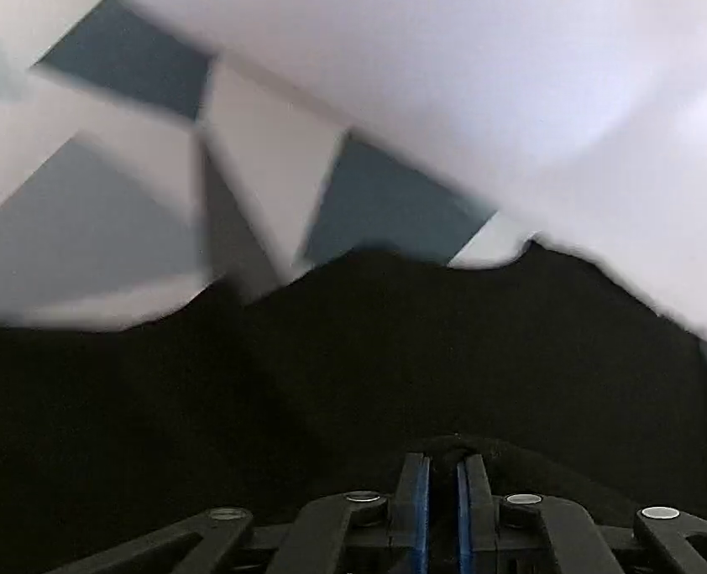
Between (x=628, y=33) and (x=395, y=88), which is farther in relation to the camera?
(x=395, y=88)

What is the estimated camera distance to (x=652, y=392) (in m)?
0.357

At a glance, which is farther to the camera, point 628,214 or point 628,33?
point 628,214

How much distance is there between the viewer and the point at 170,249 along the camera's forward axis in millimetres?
285

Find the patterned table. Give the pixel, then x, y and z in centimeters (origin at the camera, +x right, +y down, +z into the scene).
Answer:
[106, 170], at (-12.6, -5.9, 29.4)

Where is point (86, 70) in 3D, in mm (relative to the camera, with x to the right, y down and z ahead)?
(-156, -123, 319)

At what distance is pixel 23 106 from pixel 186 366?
0.175 meters

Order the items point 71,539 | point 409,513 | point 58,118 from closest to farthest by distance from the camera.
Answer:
point 409,513 < point 71,539 < point 58,118

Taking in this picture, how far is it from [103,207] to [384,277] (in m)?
0.144

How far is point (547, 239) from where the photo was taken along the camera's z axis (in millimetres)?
422

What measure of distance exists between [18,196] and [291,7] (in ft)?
0.620

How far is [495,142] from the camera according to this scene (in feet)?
1.254

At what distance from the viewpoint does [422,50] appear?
34.9 centimetres

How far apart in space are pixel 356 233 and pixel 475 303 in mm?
75

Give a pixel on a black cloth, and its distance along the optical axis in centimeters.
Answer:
(358, 388), 27.5 centimeters

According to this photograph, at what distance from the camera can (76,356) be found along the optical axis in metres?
0.224

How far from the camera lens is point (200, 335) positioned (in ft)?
0.834

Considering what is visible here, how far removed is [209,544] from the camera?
8.3 cm

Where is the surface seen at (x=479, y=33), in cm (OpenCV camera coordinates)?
(6.8, -14.7, 33.3)
